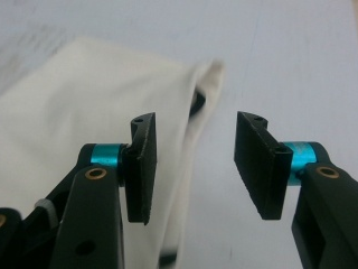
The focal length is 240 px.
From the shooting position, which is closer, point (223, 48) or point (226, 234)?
point (226, 234)

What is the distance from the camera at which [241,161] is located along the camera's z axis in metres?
0.109

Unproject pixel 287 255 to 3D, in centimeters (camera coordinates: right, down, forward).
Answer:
(7.0, 7.9, 16.0)

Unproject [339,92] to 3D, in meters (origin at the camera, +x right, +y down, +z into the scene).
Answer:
(0.163, -0.043, 0.250)

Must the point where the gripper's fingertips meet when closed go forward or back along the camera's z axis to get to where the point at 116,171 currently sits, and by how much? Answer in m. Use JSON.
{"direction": "back", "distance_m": 0.033}

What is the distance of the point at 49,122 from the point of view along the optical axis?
0.203m

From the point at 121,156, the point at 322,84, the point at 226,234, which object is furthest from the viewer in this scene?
the point at 322,84

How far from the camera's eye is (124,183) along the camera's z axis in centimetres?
8.0

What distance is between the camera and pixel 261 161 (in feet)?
0.284

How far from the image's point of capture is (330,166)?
0.250 ft

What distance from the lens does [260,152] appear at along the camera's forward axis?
0.088 meters

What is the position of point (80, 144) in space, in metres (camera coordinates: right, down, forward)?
(-0.080, 0.008, 0.193)

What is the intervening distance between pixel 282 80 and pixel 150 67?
5.40 inches

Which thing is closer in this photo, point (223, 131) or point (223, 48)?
point (223, 131)

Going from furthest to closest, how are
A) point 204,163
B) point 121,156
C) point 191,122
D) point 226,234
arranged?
1. point 191,122
2. point 204,163
3. point 226,234
4. point 121,156

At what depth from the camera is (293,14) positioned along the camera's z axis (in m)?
0.328

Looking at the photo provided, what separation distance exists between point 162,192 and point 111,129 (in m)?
0.069

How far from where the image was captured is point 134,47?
26.7 centimetres

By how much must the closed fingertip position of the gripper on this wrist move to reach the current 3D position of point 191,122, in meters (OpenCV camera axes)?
(0.006, -0.017, 0.103)

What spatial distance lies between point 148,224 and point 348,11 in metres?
0.387

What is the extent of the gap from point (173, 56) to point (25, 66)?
0.500 ft

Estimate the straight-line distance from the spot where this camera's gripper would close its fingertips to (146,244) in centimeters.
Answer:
8.2

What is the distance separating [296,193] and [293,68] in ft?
0.476

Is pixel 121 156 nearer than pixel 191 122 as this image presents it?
Yes

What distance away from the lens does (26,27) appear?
10.89 inches

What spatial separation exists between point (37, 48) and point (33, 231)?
0.839 ft

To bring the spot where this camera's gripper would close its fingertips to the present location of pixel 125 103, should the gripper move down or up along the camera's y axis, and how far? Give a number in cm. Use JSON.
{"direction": "up", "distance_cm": 3.4}
